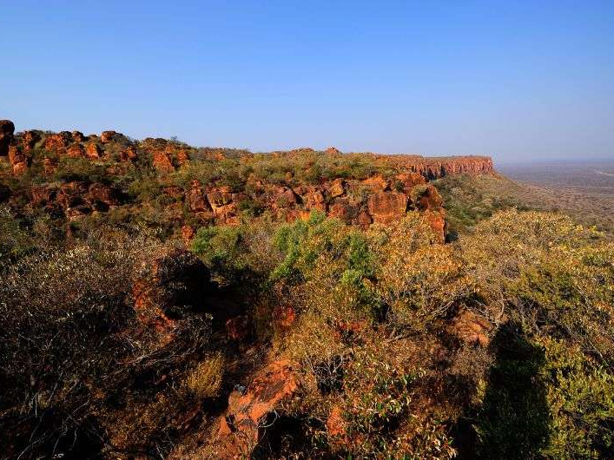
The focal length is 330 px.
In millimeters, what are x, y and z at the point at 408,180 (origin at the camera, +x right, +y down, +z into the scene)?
(10499, -5060, 33798)

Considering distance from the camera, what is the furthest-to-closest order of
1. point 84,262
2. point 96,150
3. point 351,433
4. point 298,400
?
1. point 96,150
2. point 84,262
3. point 298,400
4. point 351,433

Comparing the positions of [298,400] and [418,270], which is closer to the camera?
[298,400]

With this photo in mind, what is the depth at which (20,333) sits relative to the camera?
7993 mm

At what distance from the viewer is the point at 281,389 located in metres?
8.48

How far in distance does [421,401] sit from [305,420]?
9.18 feet

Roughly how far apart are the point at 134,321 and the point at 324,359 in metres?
6.00

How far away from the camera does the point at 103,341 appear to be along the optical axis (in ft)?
29.9

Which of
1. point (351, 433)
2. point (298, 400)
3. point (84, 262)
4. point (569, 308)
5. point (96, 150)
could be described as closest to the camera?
point (351, 433)

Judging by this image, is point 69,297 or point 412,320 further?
point 412,320

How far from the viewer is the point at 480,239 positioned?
20.1 m

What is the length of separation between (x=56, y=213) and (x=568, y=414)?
35.5 meters

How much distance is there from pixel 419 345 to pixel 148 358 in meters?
8.64

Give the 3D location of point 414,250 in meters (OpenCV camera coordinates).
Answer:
(5.01, 0.95, 15.21)

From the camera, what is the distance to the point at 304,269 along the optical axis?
14423 mm

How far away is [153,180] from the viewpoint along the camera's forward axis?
35779mm

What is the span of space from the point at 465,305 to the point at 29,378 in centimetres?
1473

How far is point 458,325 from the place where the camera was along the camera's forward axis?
1369 cm

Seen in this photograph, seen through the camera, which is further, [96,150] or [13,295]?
[96,150]

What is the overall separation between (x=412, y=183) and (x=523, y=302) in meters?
20.6

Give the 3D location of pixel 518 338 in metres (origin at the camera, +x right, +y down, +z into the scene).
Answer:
(7.78, 4.01, 12.04)

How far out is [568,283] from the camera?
12.3 m

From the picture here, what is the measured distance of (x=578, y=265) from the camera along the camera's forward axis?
12.6m
